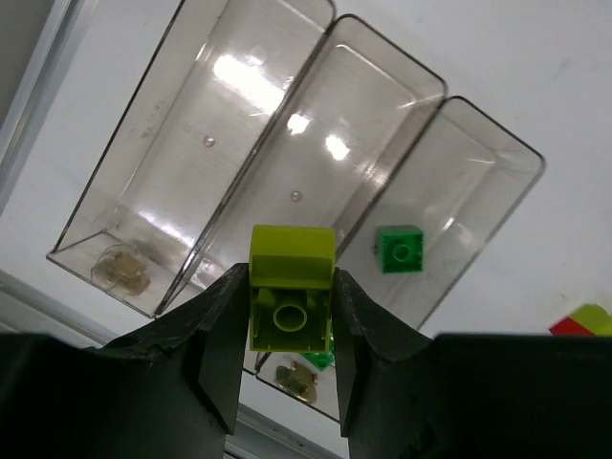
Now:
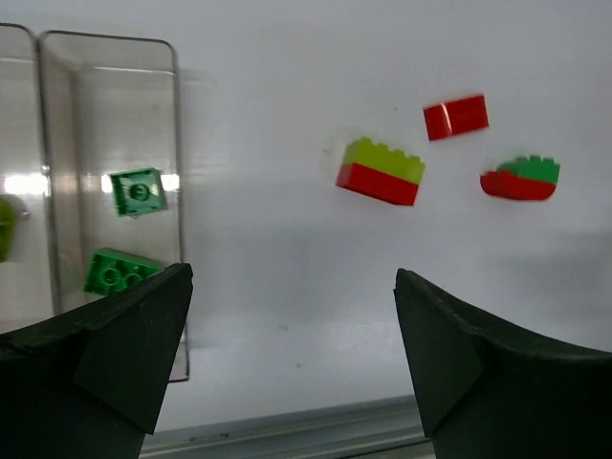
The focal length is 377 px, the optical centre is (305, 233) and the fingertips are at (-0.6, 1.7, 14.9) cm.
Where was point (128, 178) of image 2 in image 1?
[402, 237]
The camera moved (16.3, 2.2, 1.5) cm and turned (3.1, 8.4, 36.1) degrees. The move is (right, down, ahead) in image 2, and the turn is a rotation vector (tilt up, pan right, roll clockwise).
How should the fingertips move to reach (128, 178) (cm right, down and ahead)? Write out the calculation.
In image 1: (402, 237)
Lens distortion: small
Corrected for the turn = (402, 237) rotated by (-3.1, -8.4, -36.1) degrees = (339, 216)
Shift in x = 339 - 128 = 211 px
Pixels from centre = 339 - 305 = 34 px
Depth = (focal length * move right - pixels from centre * move ahead) / shift = (377 * 16.3 - 34 * 1.5) / 211 = (6145.1 - 51) / 211 = 6094.1 / 211 = 28.9 cm
Right of the camera = (x - centre x) * depth / focal length = (128 - 305) * 28.9 / 377 = -13.6 cm
Down from the camera = (y - centre y) * depth / focal length = (178 - 233) * 28.9 / 377 = -4.2 cm
Offset = (right, down, depth) - fingertips = (-13.6, -4.2, 28.9) - (-0.6, 1.7, 14.9) = (-13.0, -5.9, 14.0) cm
Would closing now pinch that exact spot? no
